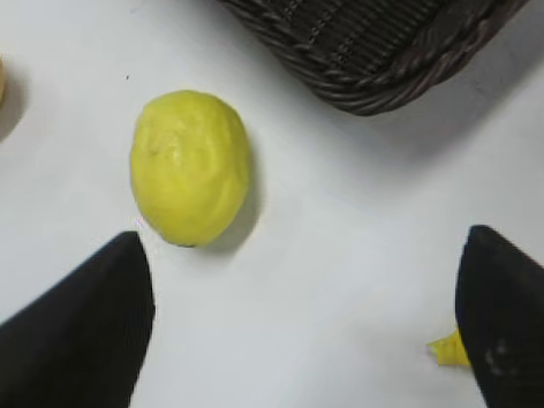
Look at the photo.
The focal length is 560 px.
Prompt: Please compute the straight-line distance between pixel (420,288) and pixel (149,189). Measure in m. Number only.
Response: 0.149

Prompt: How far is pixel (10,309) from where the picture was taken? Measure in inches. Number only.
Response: 13.3

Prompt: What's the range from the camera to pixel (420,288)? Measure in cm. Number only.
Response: 30.1

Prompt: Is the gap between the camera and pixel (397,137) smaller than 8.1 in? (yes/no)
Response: No.

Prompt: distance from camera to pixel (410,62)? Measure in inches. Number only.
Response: 8.7

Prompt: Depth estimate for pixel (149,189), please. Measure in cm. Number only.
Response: 27.3

